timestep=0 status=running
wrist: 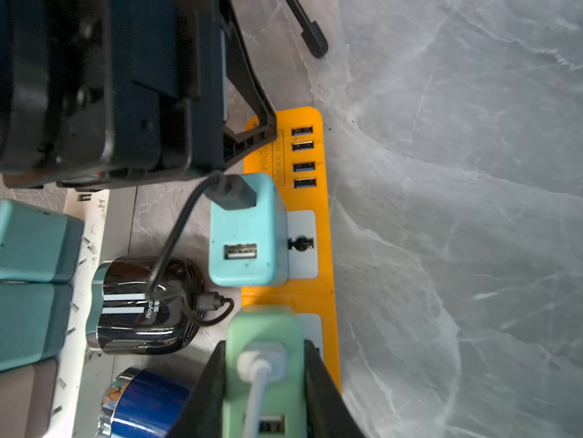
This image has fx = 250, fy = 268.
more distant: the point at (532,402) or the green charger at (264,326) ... the point at (532,402)
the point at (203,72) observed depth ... 6.9 cm
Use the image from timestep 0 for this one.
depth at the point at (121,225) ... 17.3 cm
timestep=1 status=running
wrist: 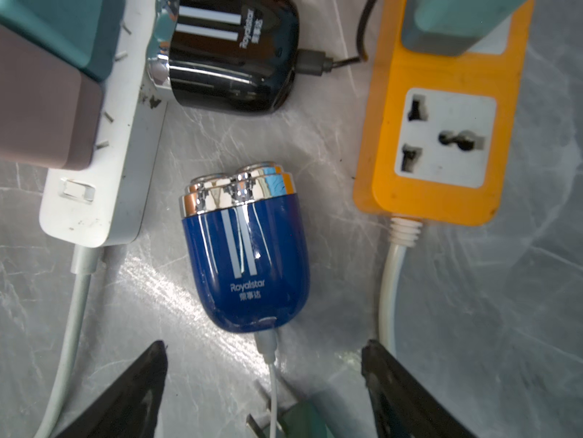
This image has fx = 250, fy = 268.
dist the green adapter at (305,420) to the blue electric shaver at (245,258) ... 8.9 cm
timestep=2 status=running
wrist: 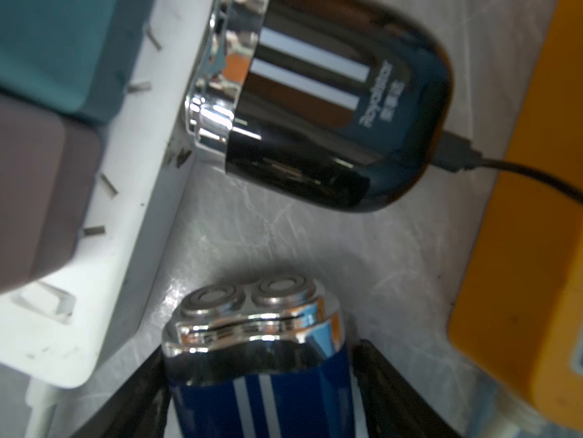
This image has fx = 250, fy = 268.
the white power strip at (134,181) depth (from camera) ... 6.7 cm
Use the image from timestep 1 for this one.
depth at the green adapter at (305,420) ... 13.0 cm
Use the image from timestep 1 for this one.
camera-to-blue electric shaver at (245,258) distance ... 10.5 cm
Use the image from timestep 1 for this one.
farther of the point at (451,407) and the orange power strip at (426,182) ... the point at (451,407)
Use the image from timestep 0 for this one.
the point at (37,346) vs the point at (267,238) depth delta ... 3.5 cm
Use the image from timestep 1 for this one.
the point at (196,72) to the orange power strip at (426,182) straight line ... 10.8 cm
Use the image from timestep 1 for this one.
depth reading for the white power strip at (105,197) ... 11.1 cm
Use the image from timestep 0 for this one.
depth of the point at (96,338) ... 13.3 cm
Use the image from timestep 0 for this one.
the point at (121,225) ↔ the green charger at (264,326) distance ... 15.5 cm
